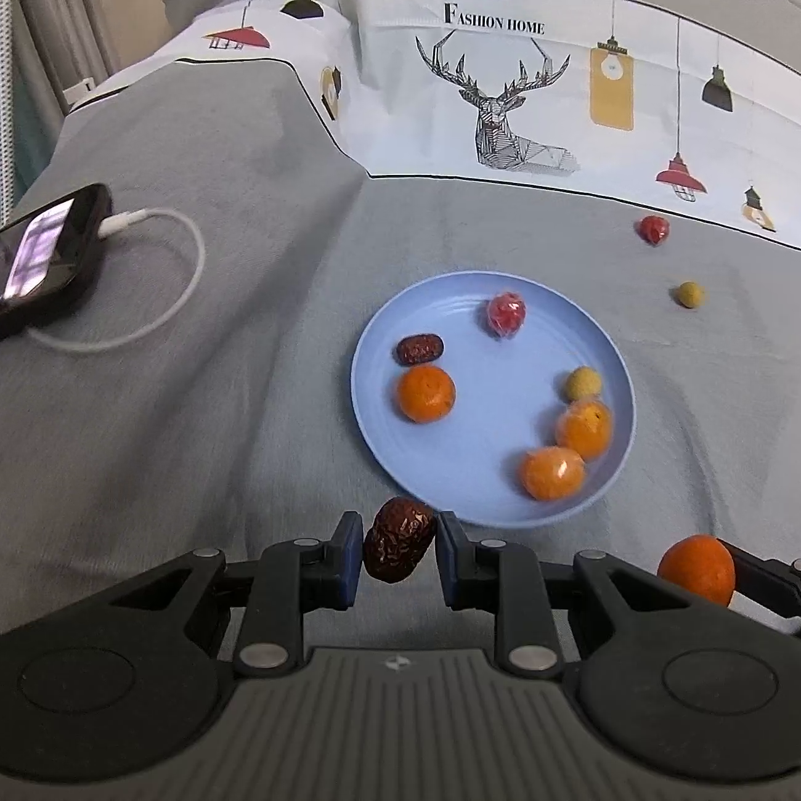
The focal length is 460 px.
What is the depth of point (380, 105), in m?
0.47
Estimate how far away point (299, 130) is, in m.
0.31
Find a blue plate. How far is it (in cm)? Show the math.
Pixel: (371, 395)
Edge pixels: (359, 338), (625, 459)
Apparent span = √((625 − 359)² + (459 − 338)²) = 292 px
Real span ≈ 19.8 cm
Distance = focal length × real span / apparent span = 460 × 19.8 / 292 = 31.2 cm
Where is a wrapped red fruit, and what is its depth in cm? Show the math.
Pixel: (504, 313)
Edge pixels: (505, 292), (505, 337)
Apparent span = 337 − 292 = 45 px
Real span ≈ 3.4 cm
Distance = focal length × real span / apparent span = 460 × 3.4 / 45 = 34.8 cm
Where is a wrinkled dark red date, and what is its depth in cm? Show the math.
Pixel: (399, 549)
Edge pixels: (379, 580), (416, 501)
Apparent span = √((416 − 379)² + (580 − 501)²) = 87 px
Real span ≈ 2.7 cm
Distance = focal length × real span / apparent span = 460 × 2.7 / 87 = 14.3 cm
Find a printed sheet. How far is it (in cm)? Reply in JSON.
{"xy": [538, 93], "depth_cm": 44.6}
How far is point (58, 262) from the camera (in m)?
0.15
